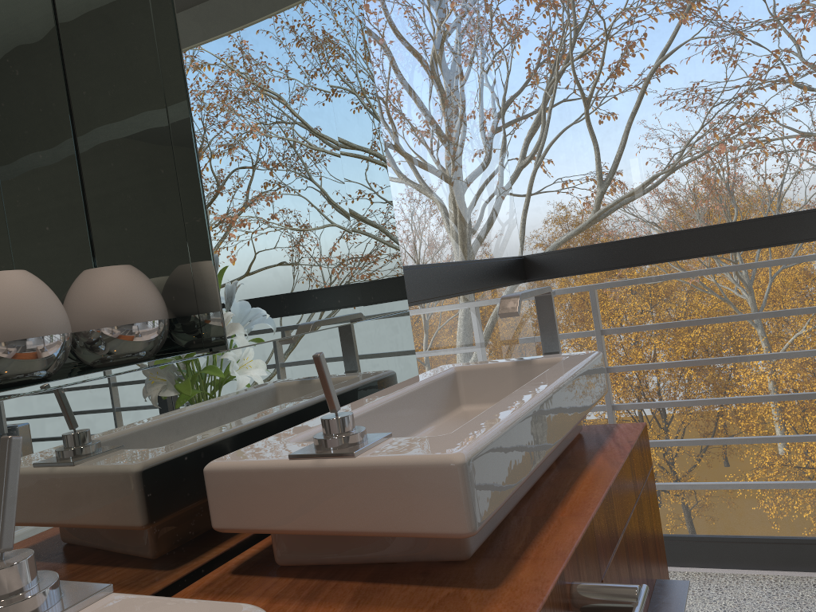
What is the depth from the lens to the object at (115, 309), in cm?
96.3
